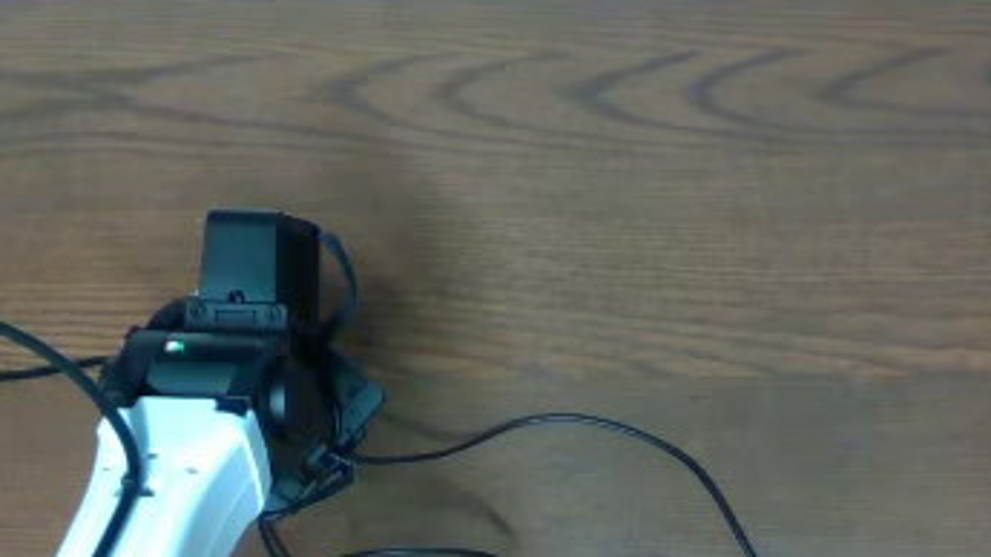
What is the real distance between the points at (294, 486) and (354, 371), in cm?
7.6
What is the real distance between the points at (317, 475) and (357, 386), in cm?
5.7
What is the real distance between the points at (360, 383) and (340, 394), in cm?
1.3
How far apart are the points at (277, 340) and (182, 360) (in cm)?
4.3
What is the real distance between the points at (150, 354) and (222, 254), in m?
0.082
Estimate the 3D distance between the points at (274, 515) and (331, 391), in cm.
7.9
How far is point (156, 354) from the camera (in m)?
0.588
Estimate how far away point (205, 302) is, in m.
0.646
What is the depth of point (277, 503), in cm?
76.4
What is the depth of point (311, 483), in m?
0.769
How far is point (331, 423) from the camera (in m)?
0.739
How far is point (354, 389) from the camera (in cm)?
76.9
